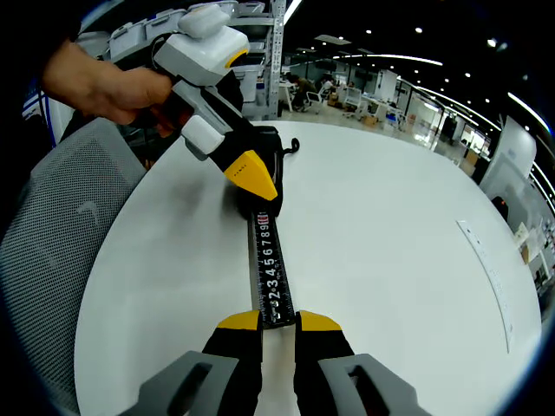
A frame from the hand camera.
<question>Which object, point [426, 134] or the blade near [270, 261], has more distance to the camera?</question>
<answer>point [426, 134]</answer>
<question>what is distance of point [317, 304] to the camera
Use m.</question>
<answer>around 0.14 m</answer>
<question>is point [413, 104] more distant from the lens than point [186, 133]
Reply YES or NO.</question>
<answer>YES</answer>
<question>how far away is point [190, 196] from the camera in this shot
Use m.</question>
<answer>around 0.23 m</answer>
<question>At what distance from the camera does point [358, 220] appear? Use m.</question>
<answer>around 0.21 m</answer>
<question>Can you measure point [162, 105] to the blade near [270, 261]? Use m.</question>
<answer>around 0.17 m</answer>
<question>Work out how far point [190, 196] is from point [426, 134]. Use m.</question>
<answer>around 5.46 m</answer>
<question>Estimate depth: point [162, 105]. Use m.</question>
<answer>around 0.11 m</answer>
